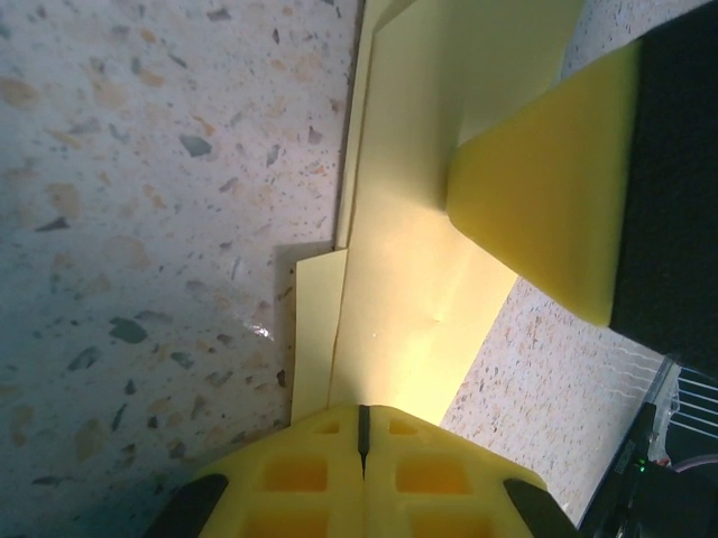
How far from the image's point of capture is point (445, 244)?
10.4cm

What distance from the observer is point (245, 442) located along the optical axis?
0.076 metres

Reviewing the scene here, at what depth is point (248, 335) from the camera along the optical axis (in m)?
0.072

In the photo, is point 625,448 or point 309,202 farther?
point 625,448

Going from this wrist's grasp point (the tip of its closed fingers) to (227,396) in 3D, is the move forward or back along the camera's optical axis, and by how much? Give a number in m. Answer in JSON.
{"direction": "back", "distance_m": 0.022}

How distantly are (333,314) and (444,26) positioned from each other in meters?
0.062

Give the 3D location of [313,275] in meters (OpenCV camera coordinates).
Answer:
(-0.008, 0.001, 0.079)

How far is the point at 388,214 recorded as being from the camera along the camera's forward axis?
8.8cm

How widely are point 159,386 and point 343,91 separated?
5.7 centimetres

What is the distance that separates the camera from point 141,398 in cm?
6.1

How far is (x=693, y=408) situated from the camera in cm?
56.9

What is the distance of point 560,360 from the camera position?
0.660ft

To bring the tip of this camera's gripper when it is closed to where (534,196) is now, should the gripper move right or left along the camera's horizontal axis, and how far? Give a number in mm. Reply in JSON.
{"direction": "right", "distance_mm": 25}

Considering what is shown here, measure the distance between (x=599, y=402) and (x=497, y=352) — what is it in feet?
0.605

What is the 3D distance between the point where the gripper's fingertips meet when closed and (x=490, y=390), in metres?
0.072

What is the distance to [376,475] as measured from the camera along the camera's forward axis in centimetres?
6.3

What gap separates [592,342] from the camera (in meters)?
0.238

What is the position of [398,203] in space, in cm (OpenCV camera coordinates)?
(0.8, -1.3, 8.9)

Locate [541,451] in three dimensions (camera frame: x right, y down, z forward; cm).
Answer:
(8.7, 8.7, 20.7)

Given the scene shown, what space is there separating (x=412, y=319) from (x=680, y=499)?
0.384 metres

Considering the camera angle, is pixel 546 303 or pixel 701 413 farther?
pixel 701 413

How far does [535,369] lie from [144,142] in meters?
0.169

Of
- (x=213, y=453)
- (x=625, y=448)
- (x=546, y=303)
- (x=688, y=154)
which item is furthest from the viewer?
(x=625, y=448)

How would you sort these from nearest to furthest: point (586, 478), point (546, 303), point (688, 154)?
point (688, 154)
point (546, 303)
point (586, 478)

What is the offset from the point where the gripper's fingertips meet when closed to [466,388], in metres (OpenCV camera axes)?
(0.032, 0.003, 0.041)

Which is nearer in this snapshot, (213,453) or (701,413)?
(213,453)

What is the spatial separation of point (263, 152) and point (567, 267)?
48 millimetres
